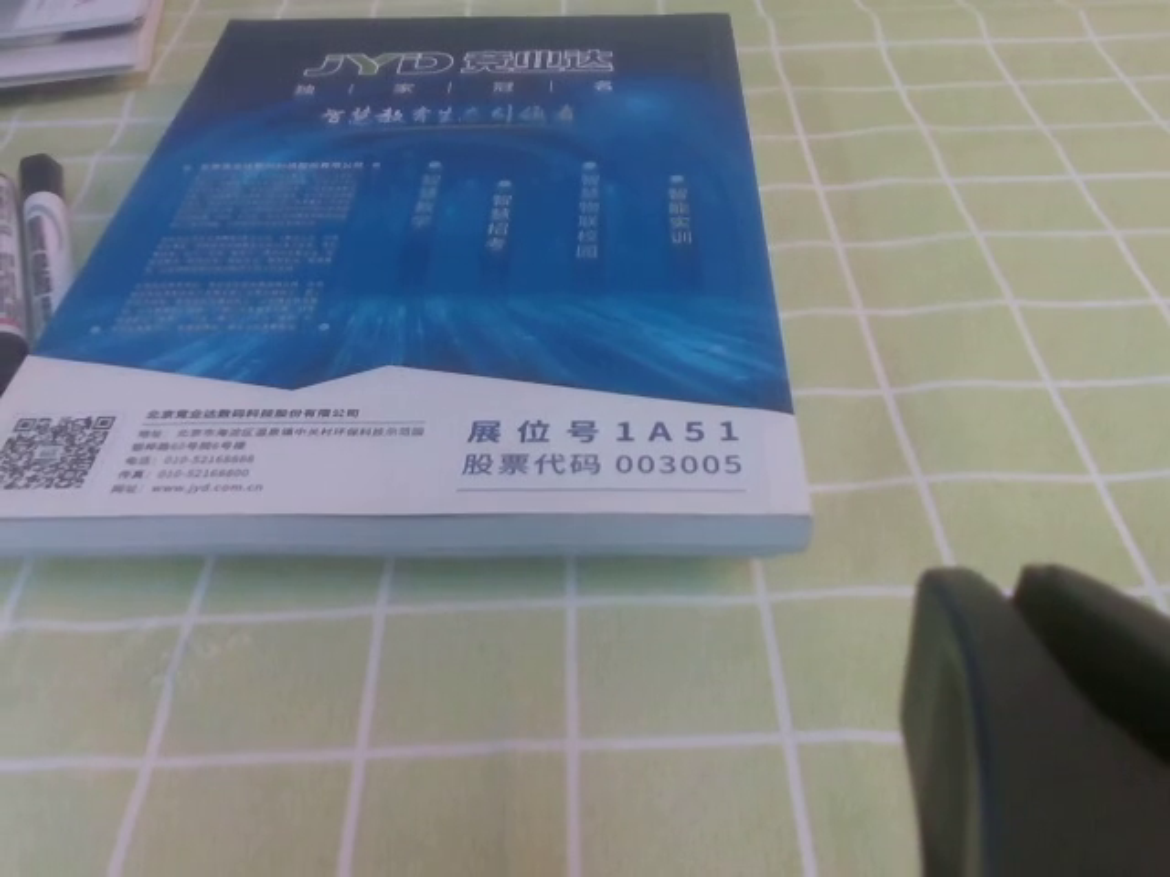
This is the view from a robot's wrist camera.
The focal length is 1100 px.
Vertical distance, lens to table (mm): 221
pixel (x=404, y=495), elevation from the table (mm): 31
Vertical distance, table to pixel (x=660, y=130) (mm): 30
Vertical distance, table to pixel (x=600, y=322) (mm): 31
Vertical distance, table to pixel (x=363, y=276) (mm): 31
